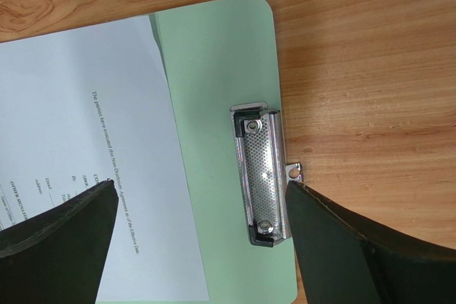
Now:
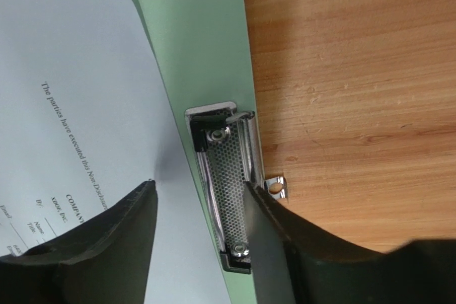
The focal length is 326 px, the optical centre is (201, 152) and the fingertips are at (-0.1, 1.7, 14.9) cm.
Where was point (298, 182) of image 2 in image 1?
[313, 170]
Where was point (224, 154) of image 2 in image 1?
[257, 142]
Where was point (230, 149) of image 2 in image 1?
[261, 138]
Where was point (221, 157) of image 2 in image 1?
[254, 144]
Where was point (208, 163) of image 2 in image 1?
[244, 148]
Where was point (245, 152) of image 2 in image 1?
[272, 141]
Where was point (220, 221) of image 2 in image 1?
[250, 198]
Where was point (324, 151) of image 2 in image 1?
[333, 144]
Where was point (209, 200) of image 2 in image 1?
[241, 178]
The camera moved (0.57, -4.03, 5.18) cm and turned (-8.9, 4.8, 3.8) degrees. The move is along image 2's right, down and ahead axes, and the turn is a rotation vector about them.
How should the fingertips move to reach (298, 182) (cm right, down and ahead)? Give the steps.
Match in image 1: (313, 170)
Lens distortion: small
With the camera's turn undone = (313, 170) rotated by (8.9, -4.8, -3.8) degrees = (283, 113)
Shift in y = 113 - 182 = -69 px
Pixels from centre = 113 - 152 = -39 px
Depth = (focal length × move down - pixels from centre × move ahead) / shift = (326 × (-4.03) - (-39) × 5.18) / (-69) = (-1313.78 - (-202.02)) / (-69) = -1111.76 / (-69) = 16.1 cm
Right of the camera = (x - centre x) × depth / focal length = (298 - 201) × 16.1 / 326 = 4.8 cm
Down from the camera = (y - centre y) × depth / focal length = (182 - 152) × 16.1 / 326 = 1.5 cm
From the fingertips = (right, down, depth) - fingertips = (4.8, 1.5, 16.1) - (-0.1, 1.7, 14.9) = (4.9, -0.2, 1.2) cm
Between the fingers? maybe
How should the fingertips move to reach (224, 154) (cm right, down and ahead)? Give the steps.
Match in image 1: (257, 142)
Lens distortion: small
With the camera's turn undone = (257, 142) rotated by (8.9, -4.8, -3.8) degrees = (227, 88)
Shift in y = 88 - 154 = -66 px
Pixels from centre = 88 - 152 = -64 px
Depth = (focal length × move down - pixels from centre × move ahead) / shift = (326 × (-4.03) - (-64) × 5.18) / (-66) = (-1313.78 - (-331.52)) / (-66) = -982.26 / (-66) = 14.9 cm
Right of the camera = (x - centre x) × depth / focal length = (224 - 201) × 14.9 / 326 = 1.1 cm
Down from the camera = (y - centre y) × depth / focal length = (154 - 152) × 14.9 / 326 = 0.1 cm
From the fingertips = (right, down, depth) - fingertips = (1.1, 0.1, 14.9) - (-0.1, 1.7, 14.9) = (1.2, -1.6, 0.0) cm
Between the fingers? maybe
